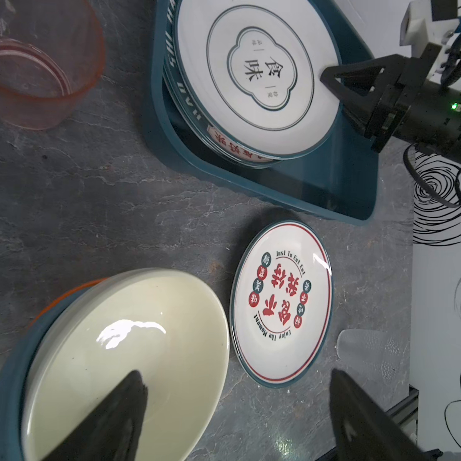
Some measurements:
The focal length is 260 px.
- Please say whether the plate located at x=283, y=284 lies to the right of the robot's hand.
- yes
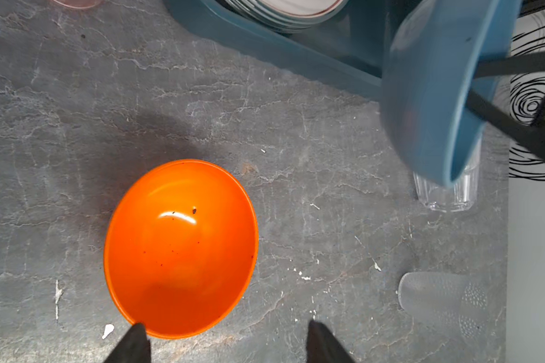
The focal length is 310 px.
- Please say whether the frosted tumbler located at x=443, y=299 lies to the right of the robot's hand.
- yes
